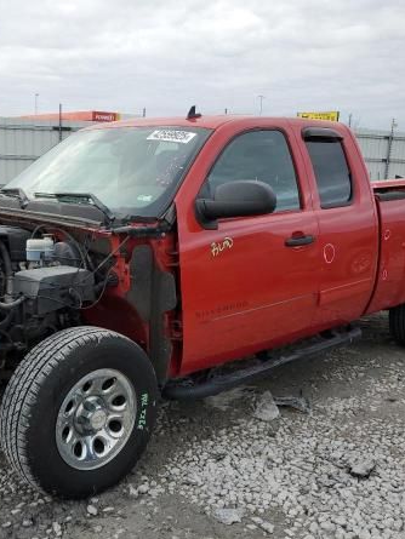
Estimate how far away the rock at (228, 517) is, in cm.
308.6
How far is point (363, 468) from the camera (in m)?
3.520
